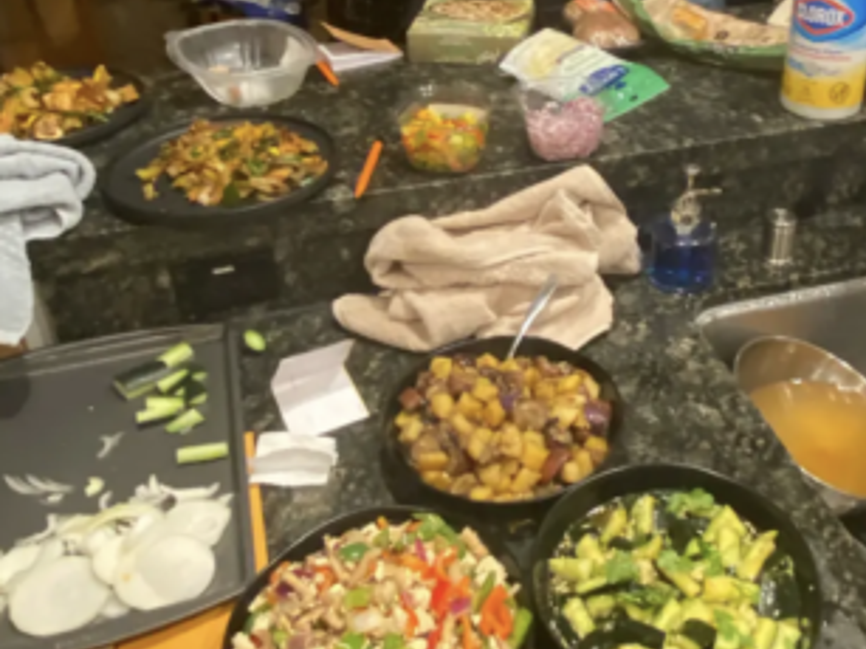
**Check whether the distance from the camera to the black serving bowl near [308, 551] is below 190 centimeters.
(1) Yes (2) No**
1

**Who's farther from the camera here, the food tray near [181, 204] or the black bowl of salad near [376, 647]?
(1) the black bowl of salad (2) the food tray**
2

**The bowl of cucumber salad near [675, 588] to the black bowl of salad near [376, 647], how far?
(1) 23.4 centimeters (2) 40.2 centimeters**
1

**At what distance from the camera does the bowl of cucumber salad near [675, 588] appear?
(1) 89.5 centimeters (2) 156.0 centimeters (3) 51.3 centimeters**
1

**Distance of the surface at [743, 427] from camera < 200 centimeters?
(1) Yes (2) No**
1

